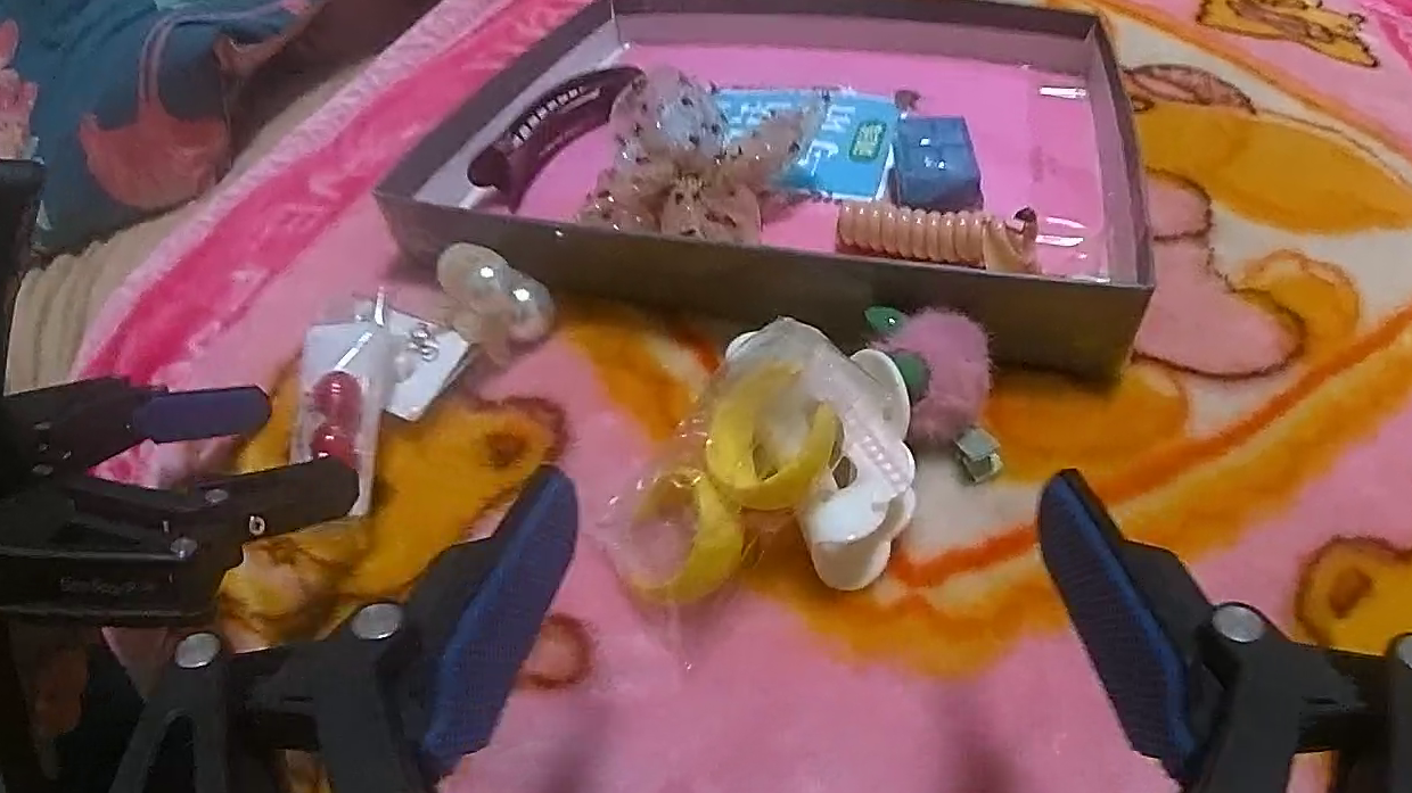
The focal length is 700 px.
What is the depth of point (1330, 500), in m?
0.17
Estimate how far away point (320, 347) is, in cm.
20.6
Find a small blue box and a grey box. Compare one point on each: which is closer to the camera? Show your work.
Small blue box: at (930, 163), depth ≈ 25.8 cm
Grey box: at (1076, 327), depth ≈ 20.3 cm
Depths: 20.3 < 25.8
Answer: grey box
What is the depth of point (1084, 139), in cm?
31.2
